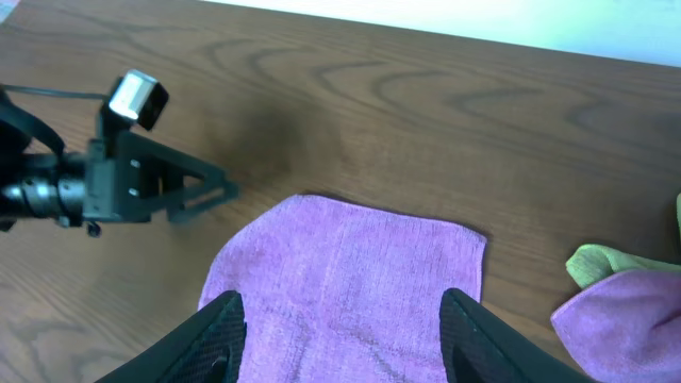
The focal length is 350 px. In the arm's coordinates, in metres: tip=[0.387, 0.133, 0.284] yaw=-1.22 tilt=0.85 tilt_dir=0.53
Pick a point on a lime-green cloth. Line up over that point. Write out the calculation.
Lime-green cloth: at (597, 261)
Spot straight below the gripper: (394, 331)
Offset right in the picture ≈ 0.198 m
Offset up in the picture ≈ 0.062 m
Picture right, in the arm's axes = (cos(yaw), sin(yaw)) = (cos(-1.22), sin(-1.22)) = (0.344, -0.939)
Picture up, in the arm's axes = (-sin(yaw), cos(yaw)) = (0.939, 0.344)
Move = offset right × picture right + offset up × picture up = 0.198 × (0.344, -0.939) + 0.062 × (0.939, 0.344) = (0.126, -0.165) m
Target = tip + move = (0.387, 0.133) + (0.126, -0.165) = (0.513, -0.032) m
Distance to move = √(0.126² + (-0.165)²) = 0.208 m
Already lined up (within 0.02 m)? 0.208 ≥ 0.02, so no
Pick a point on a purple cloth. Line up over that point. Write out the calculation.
Purple cloth: at (342, 269)
Spot straight below the gripper: (394, 331)
Offset right in the picture ≈ -0.054 m
Offset up in the picture ≈ 0.064 m
Picture right, in the arm's axes = (cos(yaw), sin(yaw)) = (cos(-1.22), sin(-1.22)) = (0.344, -0.939)
Picture up, in the arm's axes = (-sin(yaw), cos(yaw)) = (0.939, 0.344)
Move = offset right × picture right + offset up × picture up = -0.054 × (0.344, -0.939) + 0.064 × (0.939, 0.344) = (0.042, 0.073) m
Target = tip + move = (0.387, 0.133) + (0.042, 0.073) = (0.429, 0.206) m
Distance to move = √(0.042² + 0.073²) = 0.084 m
Already lined up (within 0.02 m)? 0.084 ≥ 0.02, so no
